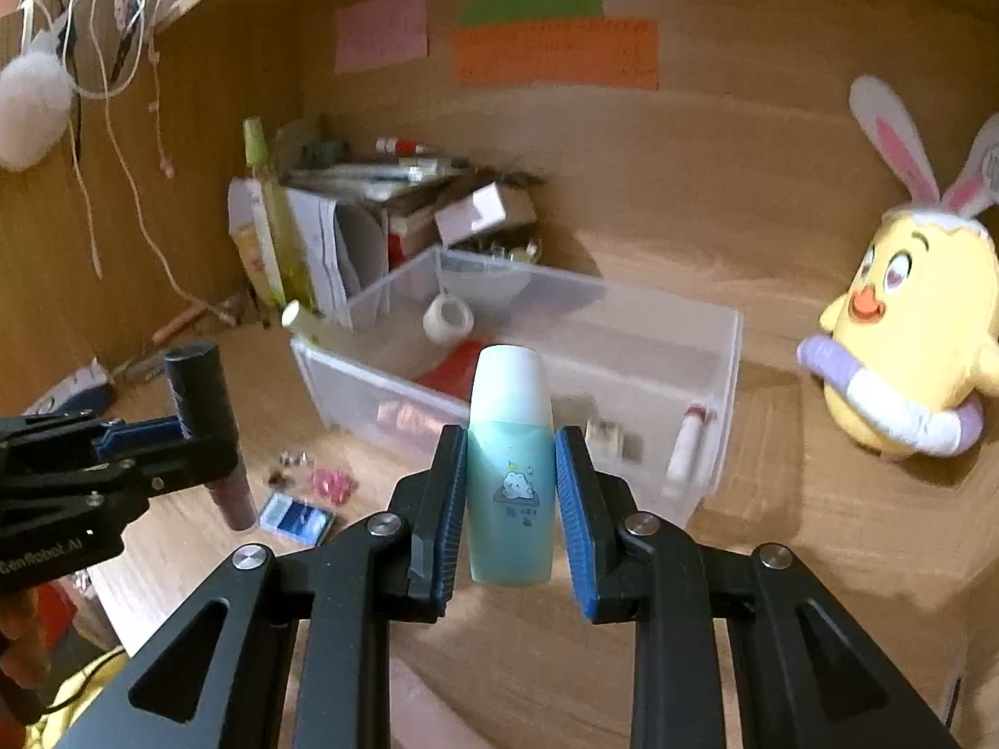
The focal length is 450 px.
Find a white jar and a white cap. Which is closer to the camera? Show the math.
White jar: pixel (448, 318), depth ≈ 36.8 cm
White cap: pixel (510, 387), depth ≈ 13.1 cm
Comparison: 13.1 < 36.8
Answer: white cap
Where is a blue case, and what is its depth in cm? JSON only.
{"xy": [298, 517], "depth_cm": 23.3}
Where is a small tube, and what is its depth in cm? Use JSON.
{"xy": [687, 437], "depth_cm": 26.2}
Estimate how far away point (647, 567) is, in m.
0.069
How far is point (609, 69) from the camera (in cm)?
33.2
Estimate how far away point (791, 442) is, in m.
0.265
